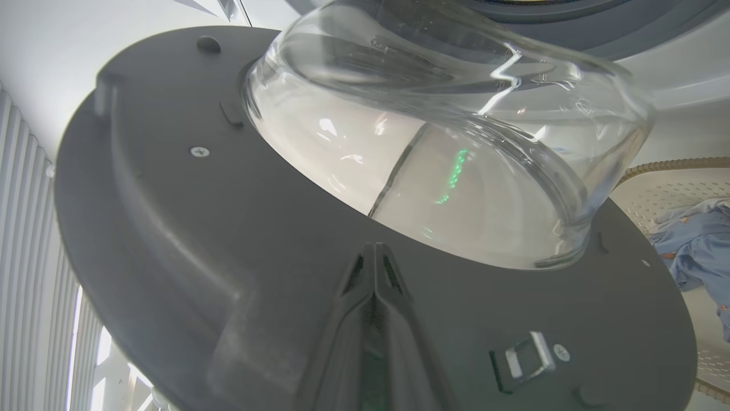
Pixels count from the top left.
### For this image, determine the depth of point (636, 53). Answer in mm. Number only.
222

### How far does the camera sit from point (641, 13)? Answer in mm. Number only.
205

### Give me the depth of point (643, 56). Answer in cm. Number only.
23.5

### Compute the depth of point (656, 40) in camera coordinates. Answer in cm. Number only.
20.4

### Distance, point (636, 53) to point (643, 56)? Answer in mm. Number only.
24

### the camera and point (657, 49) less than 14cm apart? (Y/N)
N.

